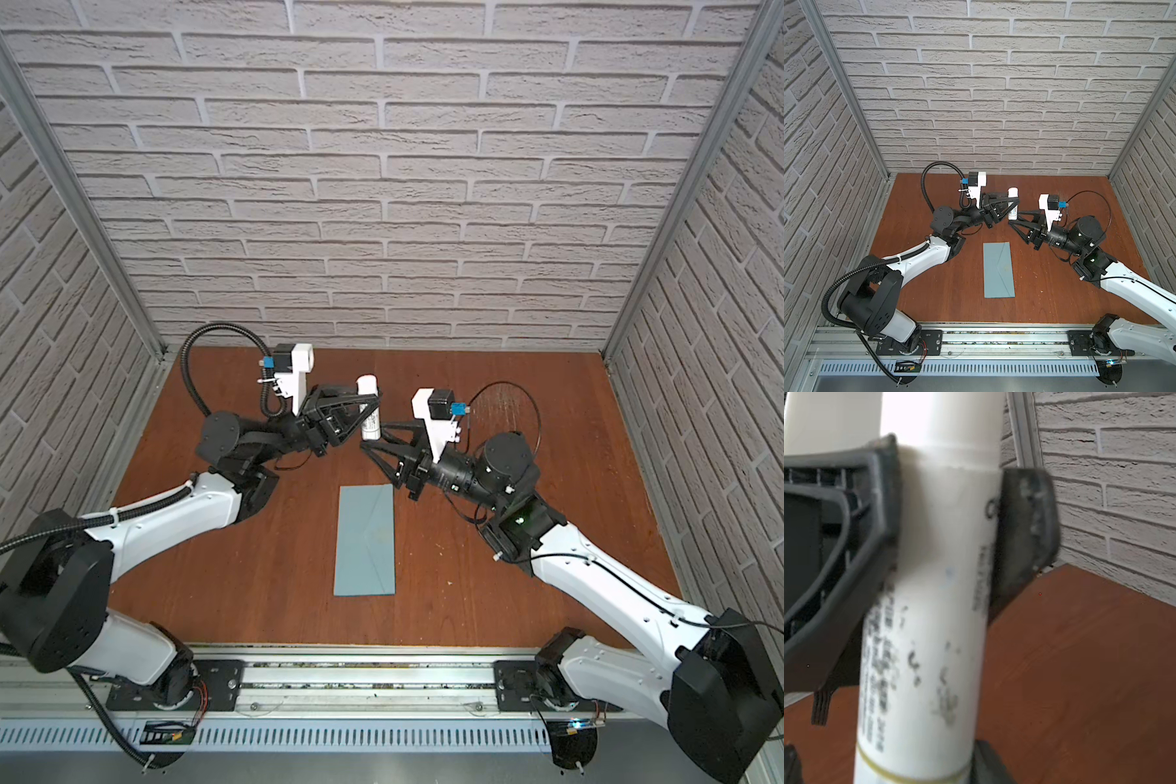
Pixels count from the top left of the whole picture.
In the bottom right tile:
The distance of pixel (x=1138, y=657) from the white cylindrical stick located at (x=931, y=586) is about 0.608 m.
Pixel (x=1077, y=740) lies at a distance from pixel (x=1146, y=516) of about 0.361 m.
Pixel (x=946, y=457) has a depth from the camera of 0.066 m.
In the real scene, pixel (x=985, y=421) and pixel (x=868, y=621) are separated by 0.041 m, point to point.
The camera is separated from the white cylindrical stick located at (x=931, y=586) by 0.071 m.
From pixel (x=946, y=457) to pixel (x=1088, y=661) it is 0.604 m.
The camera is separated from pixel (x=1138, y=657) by 0.635 m.
